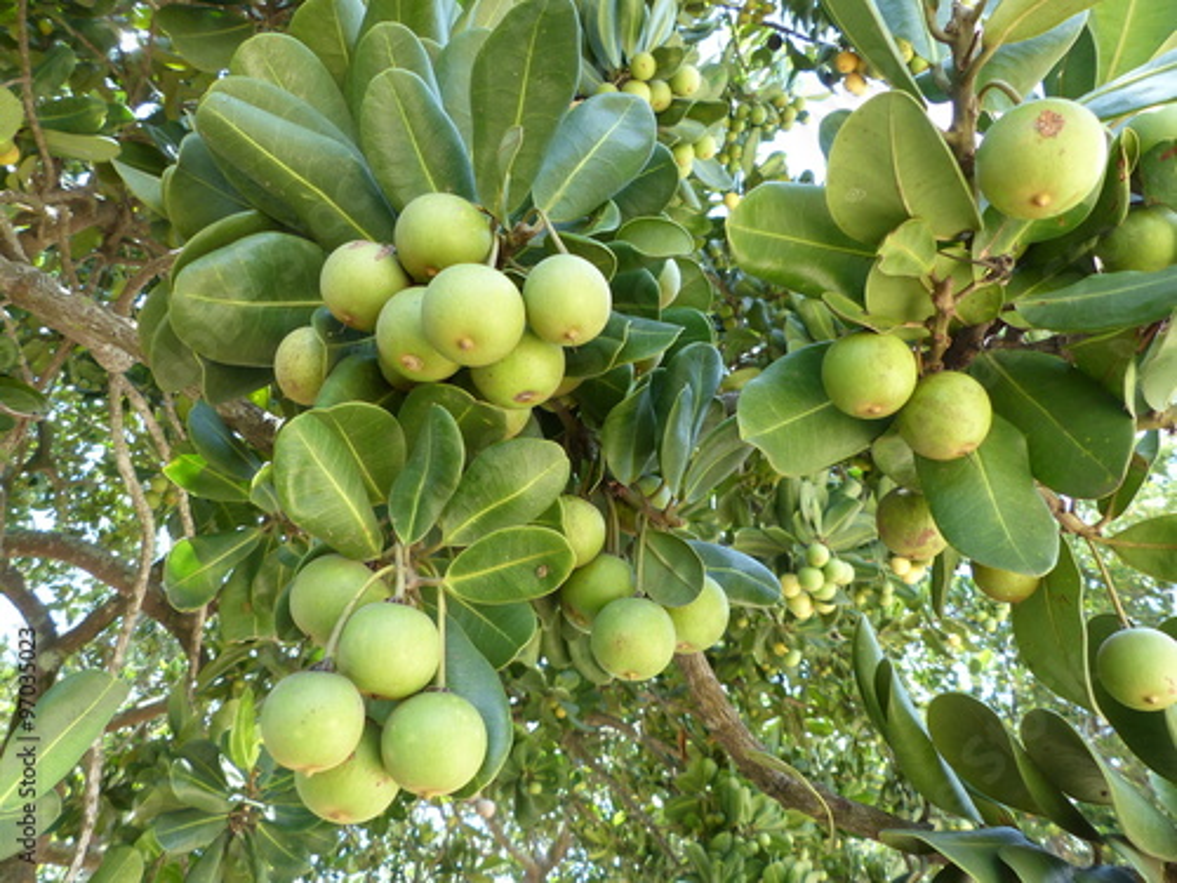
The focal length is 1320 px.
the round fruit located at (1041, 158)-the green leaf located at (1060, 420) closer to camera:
The round fruit
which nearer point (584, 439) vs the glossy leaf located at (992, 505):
The glossy leaf located at (992, 505)
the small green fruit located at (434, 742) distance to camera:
44.7 centimeters
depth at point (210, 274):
52.3 centimeters
